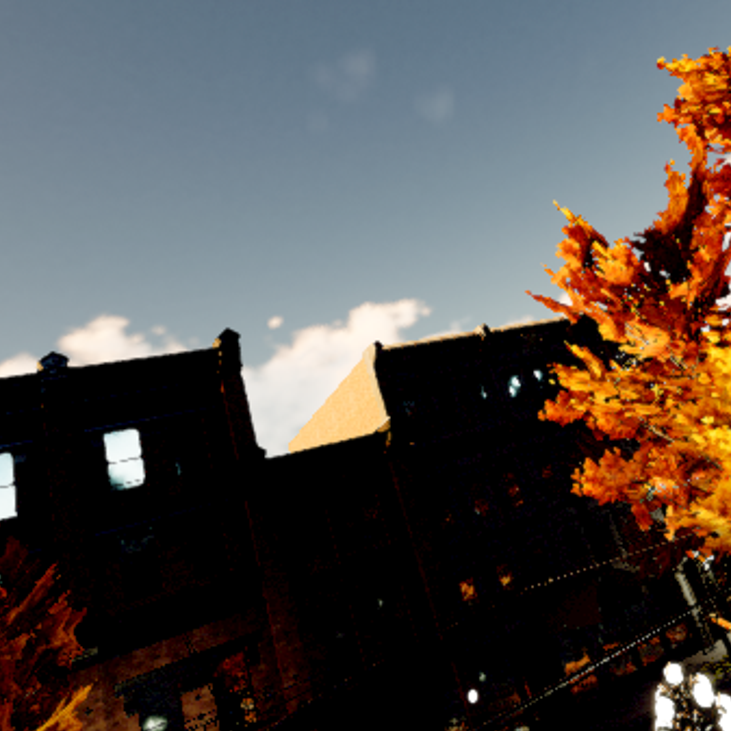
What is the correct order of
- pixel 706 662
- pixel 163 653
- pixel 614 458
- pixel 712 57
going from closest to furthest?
pixel 614 458
pixel 712 57
pixel 163 653
pixel 706 662

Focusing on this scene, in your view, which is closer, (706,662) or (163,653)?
(163,653)

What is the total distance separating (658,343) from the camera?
32.2 feet

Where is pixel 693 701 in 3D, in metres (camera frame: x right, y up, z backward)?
(10.32, -10.19, -22.20)

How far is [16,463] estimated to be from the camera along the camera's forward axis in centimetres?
2225

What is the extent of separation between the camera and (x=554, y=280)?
36.4 feet

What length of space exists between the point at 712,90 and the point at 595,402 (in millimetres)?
10406

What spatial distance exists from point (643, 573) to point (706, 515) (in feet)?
55.7

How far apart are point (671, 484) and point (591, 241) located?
3978mm

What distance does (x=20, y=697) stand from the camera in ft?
56.8

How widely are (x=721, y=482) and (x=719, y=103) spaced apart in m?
12.0

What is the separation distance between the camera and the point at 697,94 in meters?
15.9

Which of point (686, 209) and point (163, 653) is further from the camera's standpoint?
point (163, 653)

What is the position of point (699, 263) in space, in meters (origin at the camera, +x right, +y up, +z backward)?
(4.48, 1.35, -8.57)

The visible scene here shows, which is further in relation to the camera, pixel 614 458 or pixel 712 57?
pixel 712 57

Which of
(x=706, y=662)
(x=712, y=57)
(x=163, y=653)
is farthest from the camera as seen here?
(x=706, y=662)

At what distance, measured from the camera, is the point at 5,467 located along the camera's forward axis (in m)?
22.3

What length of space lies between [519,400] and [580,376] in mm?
17974

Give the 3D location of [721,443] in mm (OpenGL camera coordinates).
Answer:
(4580, -983, -8530)

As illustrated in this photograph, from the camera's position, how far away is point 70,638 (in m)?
17.7

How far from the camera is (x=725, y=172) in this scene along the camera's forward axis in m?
14.5

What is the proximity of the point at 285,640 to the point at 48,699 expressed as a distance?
240 inches

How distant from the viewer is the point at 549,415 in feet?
39.0
